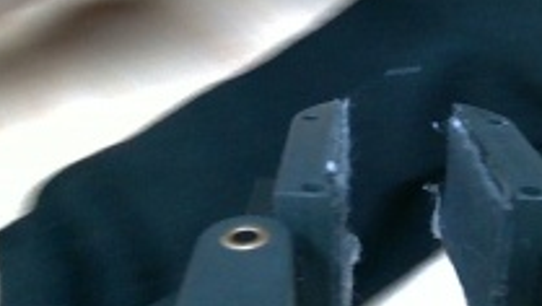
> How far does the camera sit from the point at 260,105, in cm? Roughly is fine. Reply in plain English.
The distance between the lens and the point at 260,105 is 19cm.
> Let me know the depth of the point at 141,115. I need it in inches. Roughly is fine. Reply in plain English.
The point at 141,115 is at a depth of 8in.
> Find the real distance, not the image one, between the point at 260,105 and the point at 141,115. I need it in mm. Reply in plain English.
Measured point to point, the point at 260,105 and the point at 141,115 are 41mm apart.
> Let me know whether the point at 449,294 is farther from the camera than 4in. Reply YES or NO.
YES.
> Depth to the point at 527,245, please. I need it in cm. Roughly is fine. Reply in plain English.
The distance between the lens and the point at 527,245 is 7cm.
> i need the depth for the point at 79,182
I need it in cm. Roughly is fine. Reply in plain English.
Measured from the camera, the point at 79,182 is 18cm away.
